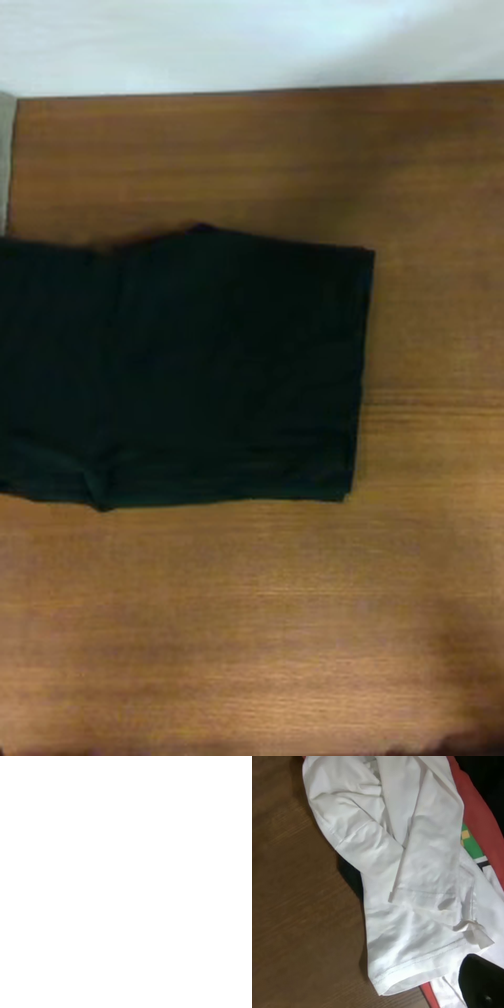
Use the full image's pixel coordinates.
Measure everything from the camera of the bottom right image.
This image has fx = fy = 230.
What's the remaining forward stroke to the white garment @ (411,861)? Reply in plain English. Projected onto the approach axis, the distance from the fingertips to the white garment @ (411,861) comes to 17.8 centimetres.
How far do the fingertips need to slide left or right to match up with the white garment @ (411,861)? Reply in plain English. For the fingers to line up with the white garment @ (411,861), the hand should shift 6.7 centimetres to the right.
